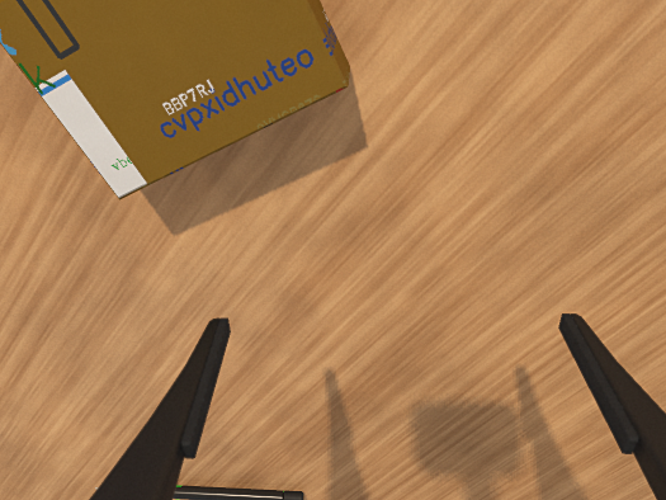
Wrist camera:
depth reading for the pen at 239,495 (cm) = 30.5
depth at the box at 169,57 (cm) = 16.4
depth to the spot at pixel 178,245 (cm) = 23.2
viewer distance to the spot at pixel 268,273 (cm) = 23.7
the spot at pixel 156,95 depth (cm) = 17.0
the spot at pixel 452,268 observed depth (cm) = 23.1
